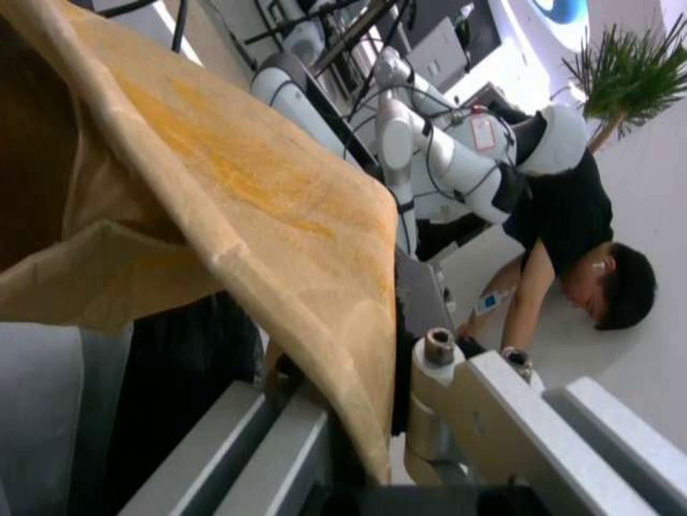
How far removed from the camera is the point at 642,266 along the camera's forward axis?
1.208 m

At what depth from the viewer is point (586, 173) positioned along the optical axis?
1114mm

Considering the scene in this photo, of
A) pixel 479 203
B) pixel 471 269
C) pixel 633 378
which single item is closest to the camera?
pixel 479 203

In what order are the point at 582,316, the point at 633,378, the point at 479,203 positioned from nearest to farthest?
the point at 479,203, the point at 633,378, the point at 582,316

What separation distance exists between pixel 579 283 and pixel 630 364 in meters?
0.249

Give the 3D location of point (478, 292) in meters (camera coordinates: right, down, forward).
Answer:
(0.680, 0.128, 1.754)

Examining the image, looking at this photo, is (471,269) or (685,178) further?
(471,269)

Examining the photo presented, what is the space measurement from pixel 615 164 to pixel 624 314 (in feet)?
2.455

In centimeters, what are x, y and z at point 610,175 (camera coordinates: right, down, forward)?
(128.0, -30.0, 165.6)

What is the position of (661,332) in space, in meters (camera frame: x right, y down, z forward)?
(1.069, 0.186, 1.163)

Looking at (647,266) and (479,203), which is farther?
(647,266)

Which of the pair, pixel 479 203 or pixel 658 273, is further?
pixel 658 273

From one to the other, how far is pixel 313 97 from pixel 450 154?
0.409 metres

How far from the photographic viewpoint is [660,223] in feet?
4.487

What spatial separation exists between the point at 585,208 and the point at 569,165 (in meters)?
0.173

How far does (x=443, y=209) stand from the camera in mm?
1072

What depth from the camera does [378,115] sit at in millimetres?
882

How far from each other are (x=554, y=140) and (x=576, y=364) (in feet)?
2.160

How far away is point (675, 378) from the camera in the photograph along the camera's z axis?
107.8 centimetres

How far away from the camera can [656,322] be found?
119.0 centimetres

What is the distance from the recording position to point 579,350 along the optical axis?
1301 mm

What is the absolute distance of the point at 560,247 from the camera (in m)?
1.206

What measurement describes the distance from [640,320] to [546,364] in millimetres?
321
